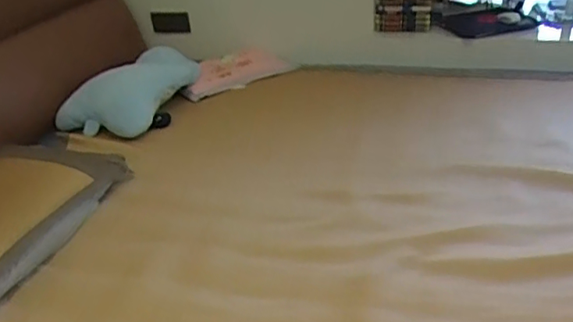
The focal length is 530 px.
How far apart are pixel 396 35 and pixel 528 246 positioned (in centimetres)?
132.9

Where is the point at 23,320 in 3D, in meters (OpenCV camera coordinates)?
(-0.528, 0.319, 1.083)

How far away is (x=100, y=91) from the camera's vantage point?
1667mm

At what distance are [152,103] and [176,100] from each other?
16.1 centimetres

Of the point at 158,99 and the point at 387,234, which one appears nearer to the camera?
the point at 387,234

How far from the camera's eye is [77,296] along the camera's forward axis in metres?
1.140

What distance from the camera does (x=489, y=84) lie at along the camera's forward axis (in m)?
2.019

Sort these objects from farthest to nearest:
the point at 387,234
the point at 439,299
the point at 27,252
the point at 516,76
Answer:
the point at 516,76 > the point at 387,234 > the point at 27,252 > the point at 439,299

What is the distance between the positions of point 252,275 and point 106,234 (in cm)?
40.9

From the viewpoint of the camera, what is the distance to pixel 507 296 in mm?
1022

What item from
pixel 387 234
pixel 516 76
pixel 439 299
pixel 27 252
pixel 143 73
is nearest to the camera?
pixel 439 299

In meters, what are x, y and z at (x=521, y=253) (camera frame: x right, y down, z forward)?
(0.504, 0.198, 1.120)

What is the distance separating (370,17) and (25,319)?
1630 millimetres

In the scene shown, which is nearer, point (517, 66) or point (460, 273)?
point (460, 273)

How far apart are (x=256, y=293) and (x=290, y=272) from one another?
0.083m

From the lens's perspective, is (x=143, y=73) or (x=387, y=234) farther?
(x=143, y=73)

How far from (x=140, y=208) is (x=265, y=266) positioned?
1.333 feet

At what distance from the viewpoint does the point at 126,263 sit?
1213mm

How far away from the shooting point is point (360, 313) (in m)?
1.013

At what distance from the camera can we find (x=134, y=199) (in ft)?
4.571

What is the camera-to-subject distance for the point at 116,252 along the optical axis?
1250mm

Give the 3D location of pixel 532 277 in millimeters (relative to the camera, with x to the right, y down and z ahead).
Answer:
(501, 238, 1065)

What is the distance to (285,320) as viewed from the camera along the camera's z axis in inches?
40.10
